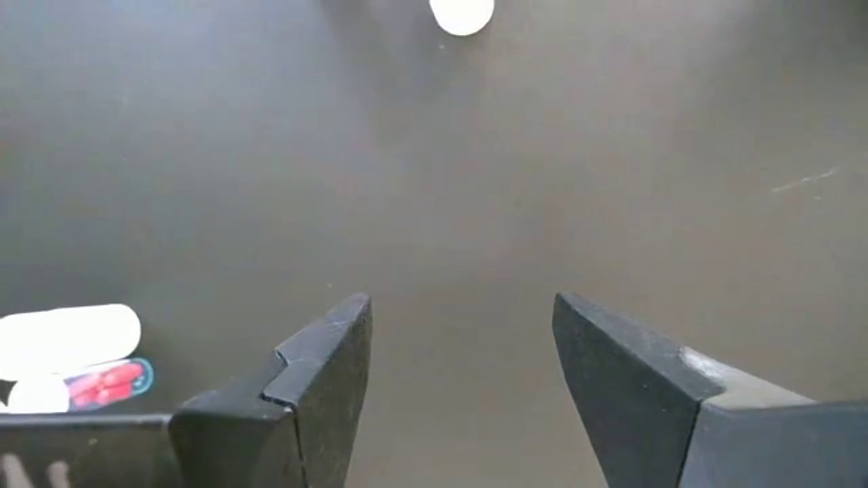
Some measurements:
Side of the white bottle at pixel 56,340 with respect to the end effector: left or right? Left.
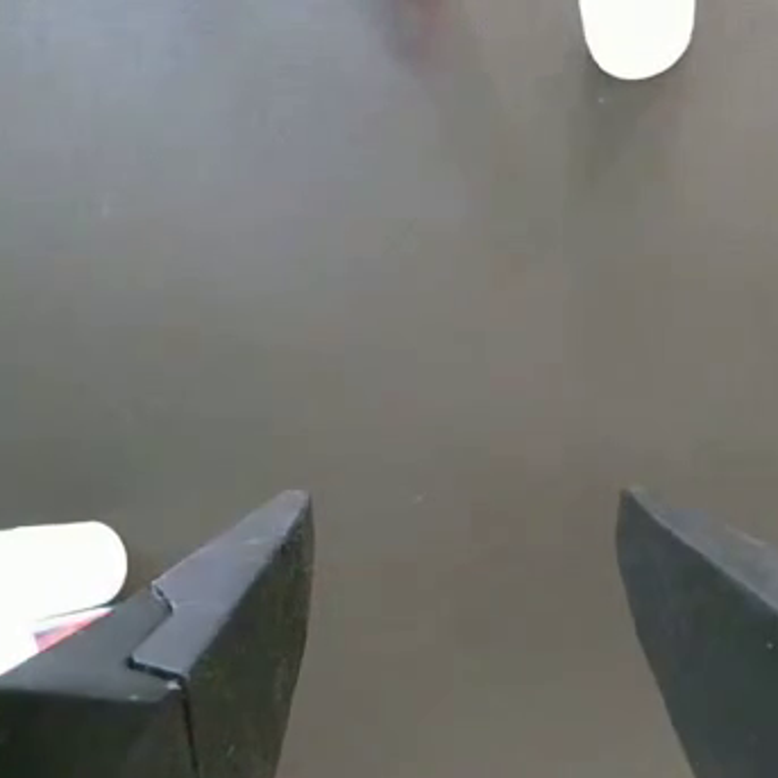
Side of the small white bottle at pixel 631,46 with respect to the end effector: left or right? Right.
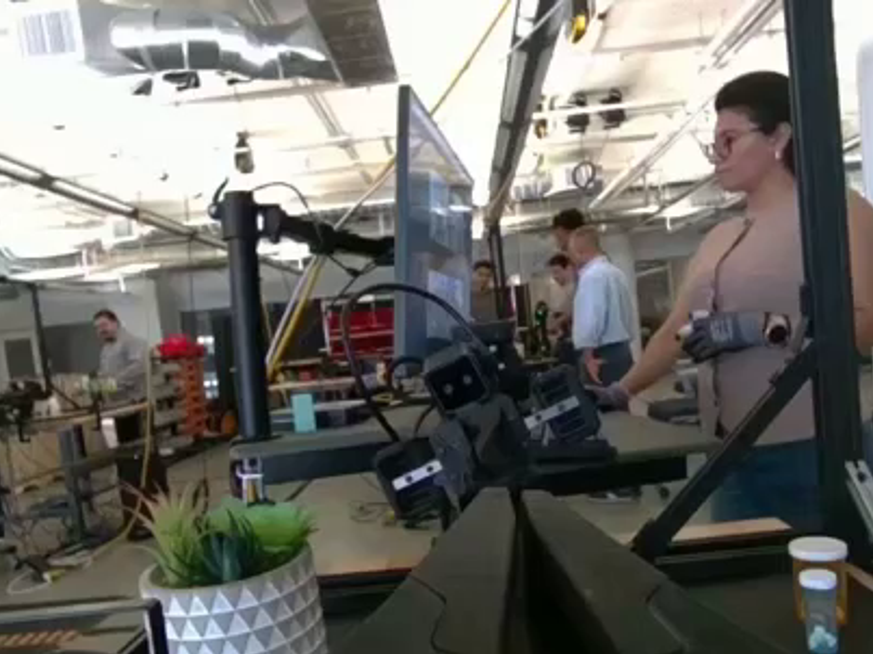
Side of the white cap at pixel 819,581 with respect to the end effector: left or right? Right.
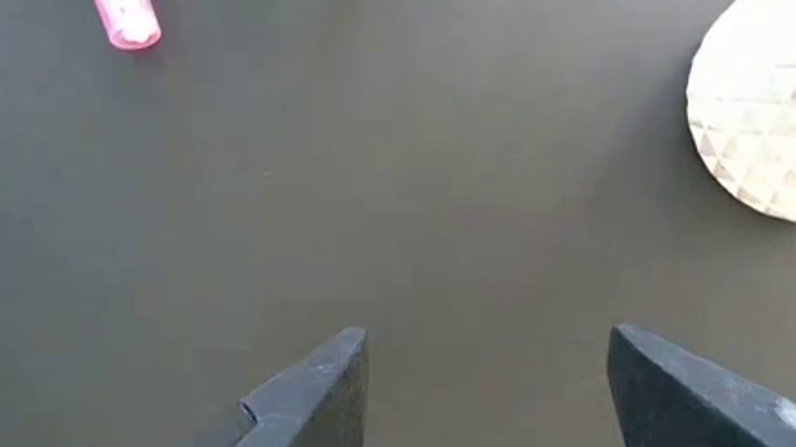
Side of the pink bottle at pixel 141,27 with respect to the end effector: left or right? Left.
